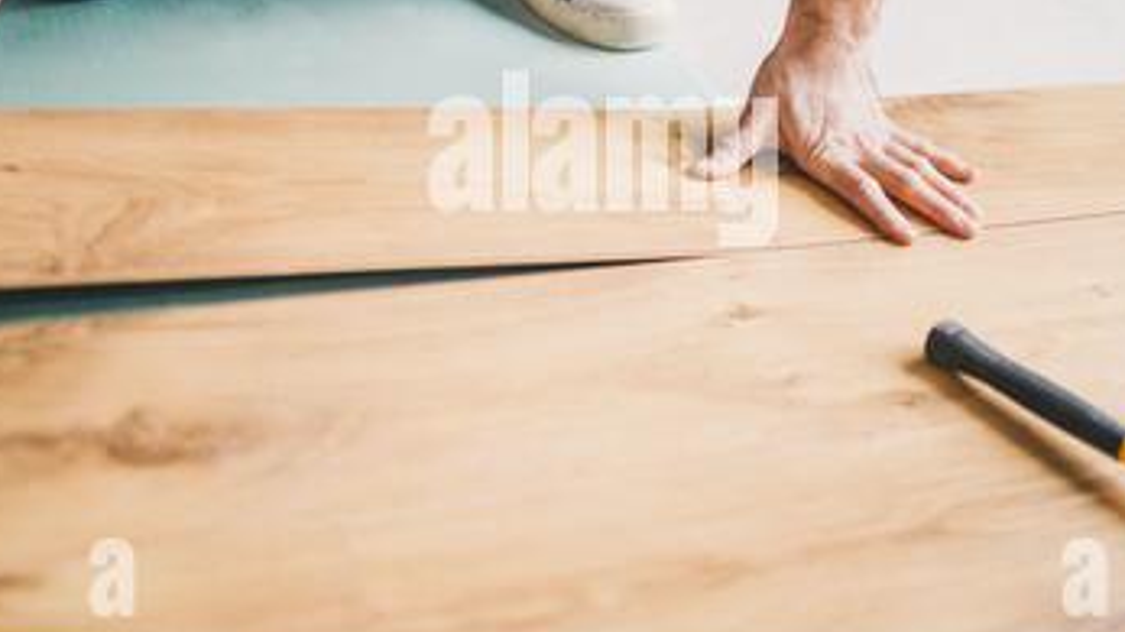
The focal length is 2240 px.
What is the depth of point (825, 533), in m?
1.24
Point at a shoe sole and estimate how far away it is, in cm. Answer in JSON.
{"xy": [556, 4], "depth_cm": 184.8}
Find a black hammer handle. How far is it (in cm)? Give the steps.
Pixel: (1022, 387)
Edge pixels: (928, 335), (1123, 442)
Span in the image = √((1123 − 928)² + (442 − 335)²) = 222 px
Actual span ≈ 13.1 cm
Distance from the camera = focal length × actual span / span in the image = 2240 × 13.1 / 222 = 132.2 cm
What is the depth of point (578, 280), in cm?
139.2
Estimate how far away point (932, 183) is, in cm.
150.5
